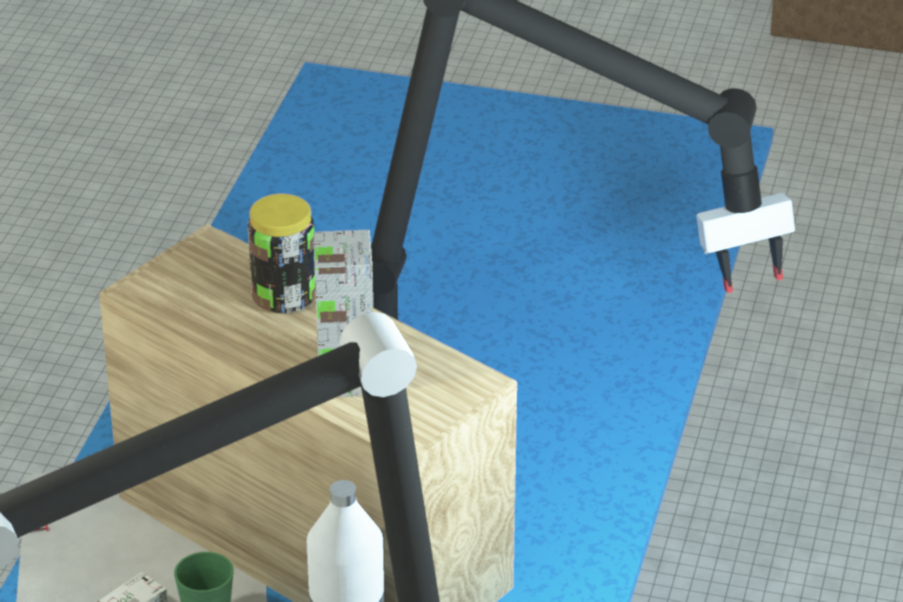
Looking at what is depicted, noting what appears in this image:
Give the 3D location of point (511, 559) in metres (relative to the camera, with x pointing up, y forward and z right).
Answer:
(-0.323, 3.439, 0.075)

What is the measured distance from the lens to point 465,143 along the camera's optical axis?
14.061ft

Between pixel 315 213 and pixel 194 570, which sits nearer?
pixel 194 570

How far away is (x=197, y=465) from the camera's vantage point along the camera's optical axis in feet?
11.321

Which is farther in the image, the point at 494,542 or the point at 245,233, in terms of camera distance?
the point at 245,233

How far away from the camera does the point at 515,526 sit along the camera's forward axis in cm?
356.8

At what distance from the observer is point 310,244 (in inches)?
131.54

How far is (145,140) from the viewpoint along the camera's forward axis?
564.6 centimetres

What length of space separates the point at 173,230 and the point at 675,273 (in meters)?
1.634

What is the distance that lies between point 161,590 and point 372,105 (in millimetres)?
1193

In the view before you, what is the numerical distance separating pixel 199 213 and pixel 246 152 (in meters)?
0.228

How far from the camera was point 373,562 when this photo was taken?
318.6cm

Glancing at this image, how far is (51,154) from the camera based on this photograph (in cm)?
560.5

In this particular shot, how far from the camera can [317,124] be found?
4329 mm

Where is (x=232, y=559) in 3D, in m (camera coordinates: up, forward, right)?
(-0.329, 3.500, -0.279)

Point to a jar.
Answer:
[281, 253]

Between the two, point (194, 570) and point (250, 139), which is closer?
point (194, 570)

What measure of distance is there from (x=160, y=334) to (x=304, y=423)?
23.8 centimetres
